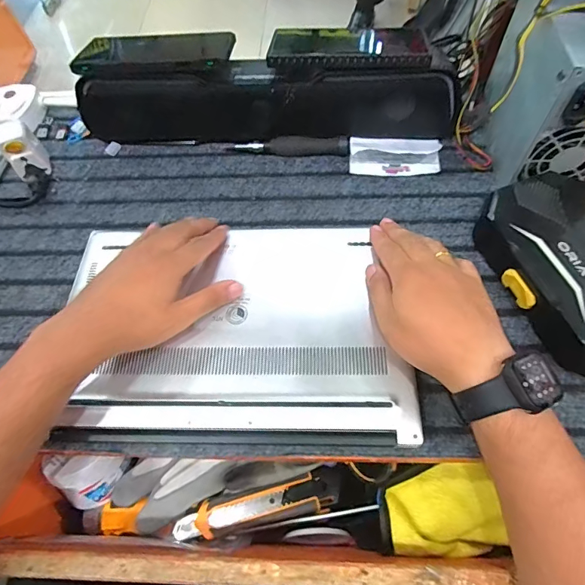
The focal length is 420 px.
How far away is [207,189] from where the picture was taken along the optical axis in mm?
480

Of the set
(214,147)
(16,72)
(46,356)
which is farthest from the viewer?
(16,72)

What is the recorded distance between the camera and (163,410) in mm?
348

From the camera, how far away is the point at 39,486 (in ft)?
1.448

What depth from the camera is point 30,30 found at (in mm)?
2216

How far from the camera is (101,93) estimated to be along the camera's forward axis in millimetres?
474

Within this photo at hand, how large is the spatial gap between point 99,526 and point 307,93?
50.1 centimetres

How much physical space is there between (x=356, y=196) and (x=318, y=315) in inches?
6.18

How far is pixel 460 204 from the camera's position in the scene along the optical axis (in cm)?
44.8

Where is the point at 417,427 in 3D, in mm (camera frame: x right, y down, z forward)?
(98, 105, 327)

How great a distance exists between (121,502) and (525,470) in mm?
384

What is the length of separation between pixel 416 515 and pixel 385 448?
0.079m

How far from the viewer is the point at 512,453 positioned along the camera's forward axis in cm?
26.6

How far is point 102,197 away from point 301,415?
13.41 inches

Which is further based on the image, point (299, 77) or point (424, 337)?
point (299, 77)

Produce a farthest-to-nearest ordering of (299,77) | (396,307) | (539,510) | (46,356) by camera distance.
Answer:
(299,77) > (396,307) > (46,356) > (539,510)

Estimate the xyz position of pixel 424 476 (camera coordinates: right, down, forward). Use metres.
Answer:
(0.117, 0.164, 0.373)

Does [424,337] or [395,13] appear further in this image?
[395,13]

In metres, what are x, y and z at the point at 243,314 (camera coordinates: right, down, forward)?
(-0.044, 0.020, 0.381)

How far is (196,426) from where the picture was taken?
0.341 metres

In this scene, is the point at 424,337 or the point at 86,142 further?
the point at 86,142

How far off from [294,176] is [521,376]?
319 mm

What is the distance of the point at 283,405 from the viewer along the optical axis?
13.51 inches
